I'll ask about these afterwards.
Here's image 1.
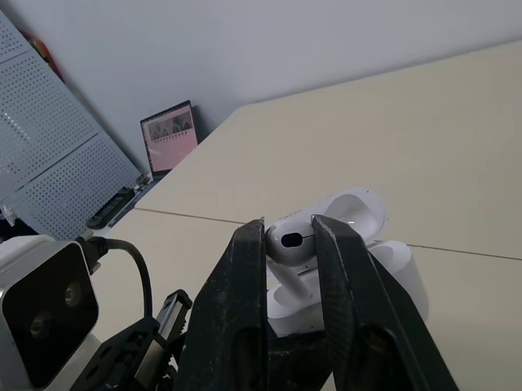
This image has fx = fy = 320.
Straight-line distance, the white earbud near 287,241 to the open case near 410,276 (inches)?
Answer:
1.5 inches
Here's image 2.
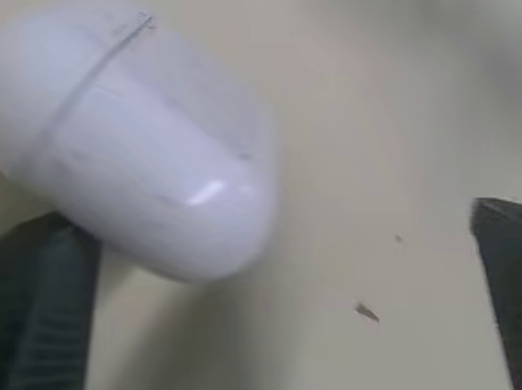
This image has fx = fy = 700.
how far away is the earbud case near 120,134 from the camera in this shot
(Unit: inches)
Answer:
3.4 inches
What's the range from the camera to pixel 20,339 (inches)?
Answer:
2.6 inches
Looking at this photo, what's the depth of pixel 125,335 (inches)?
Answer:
4.6 inches
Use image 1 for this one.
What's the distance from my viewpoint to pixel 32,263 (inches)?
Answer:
4.5 inches
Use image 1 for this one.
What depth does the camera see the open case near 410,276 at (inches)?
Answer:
3.8 inches
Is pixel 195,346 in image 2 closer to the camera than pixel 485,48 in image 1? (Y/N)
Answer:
Y
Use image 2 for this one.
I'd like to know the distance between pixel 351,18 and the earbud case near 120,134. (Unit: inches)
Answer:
6.3 inches
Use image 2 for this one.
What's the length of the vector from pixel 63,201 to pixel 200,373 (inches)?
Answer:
2.0 inches
